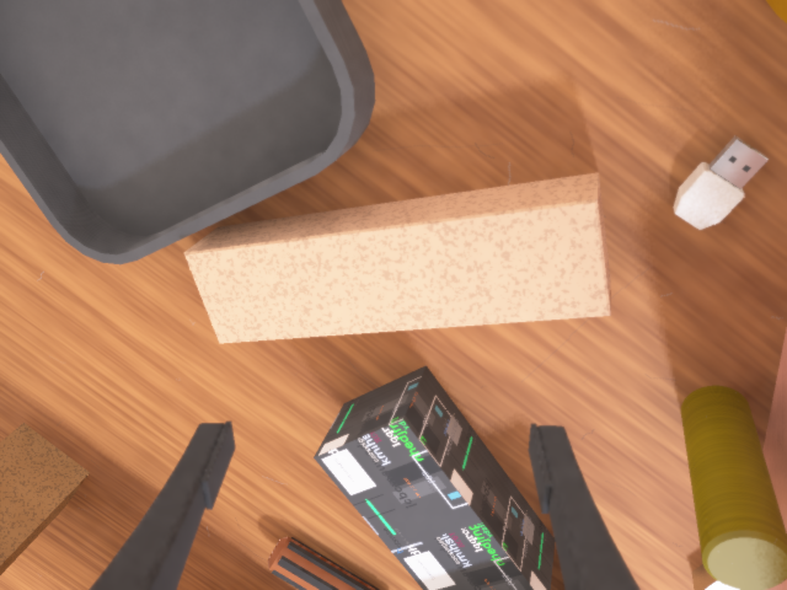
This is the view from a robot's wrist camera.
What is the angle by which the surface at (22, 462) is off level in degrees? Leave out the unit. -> 90
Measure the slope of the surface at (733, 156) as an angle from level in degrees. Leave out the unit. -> 1
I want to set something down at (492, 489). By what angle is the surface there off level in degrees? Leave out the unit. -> 90
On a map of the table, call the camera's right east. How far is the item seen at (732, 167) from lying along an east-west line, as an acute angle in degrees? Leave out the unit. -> 61
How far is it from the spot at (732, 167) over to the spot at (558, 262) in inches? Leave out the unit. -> 2.4
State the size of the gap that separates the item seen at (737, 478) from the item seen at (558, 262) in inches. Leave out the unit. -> 2.2
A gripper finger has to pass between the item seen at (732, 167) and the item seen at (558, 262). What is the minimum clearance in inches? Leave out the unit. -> 0.9
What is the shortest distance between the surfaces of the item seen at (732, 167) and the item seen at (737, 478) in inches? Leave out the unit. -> 2.7
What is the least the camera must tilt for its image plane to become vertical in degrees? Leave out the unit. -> 58
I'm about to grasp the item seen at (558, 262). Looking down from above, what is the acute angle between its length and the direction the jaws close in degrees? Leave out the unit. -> 13
